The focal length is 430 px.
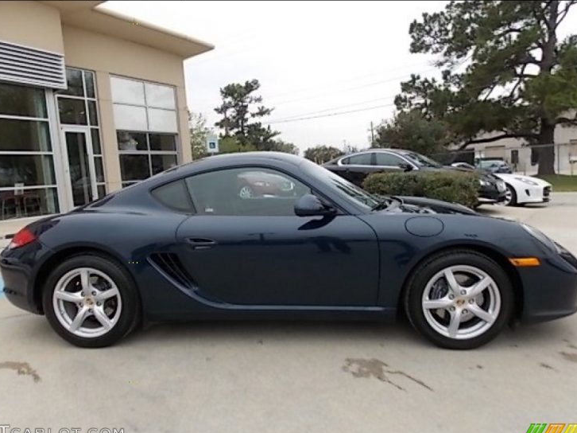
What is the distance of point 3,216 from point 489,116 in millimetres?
22852

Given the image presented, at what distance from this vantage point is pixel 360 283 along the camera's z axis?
9.30 feet

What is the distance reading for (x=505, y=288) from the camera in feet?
8.97

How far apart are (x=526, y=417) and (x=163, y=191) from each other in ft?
8.74

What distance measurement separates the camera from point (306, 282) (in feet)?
9.41

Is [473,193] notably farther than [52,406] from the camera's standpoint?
Yes

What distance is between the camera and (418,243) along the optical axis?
9.12 feet

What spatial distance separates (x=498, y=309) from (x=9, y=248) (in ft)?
11.6

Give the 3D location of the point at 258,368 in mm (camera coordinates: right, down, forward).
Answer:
(-191, 969, 2712)

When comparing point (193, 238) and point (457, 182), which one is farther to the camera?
point (457, 182)

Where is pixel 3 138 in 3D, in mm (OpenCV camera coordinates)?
(-7442, -2043, 11131)

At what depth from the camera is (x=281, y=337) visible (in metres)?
3.15

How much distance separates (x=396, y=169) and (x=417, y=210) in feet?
23.3

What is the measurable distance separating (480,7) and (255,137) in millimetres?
30590

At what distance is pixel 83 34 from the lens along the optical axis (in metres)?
13.5

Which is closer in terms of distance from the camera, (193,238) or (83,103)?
(193,238)

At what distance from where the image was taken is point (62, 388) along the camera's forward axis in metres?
2.55

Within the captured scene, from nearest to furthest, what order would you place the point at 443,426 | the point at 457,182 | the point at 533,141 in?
the point at 443,426 → the point at 457,182 → the point at 533,141

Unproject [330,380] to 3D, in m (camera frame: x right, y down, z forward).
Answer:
(0.25, 0.98, 2.54)

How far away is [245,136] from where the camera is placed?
50.1 meters

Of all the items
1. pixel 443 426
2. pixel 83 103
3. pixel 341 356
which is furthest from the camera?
pixel 83 103

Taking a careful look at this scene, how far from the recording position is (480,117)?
77.5 feet

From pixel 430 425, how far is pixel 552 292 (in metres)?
1.30
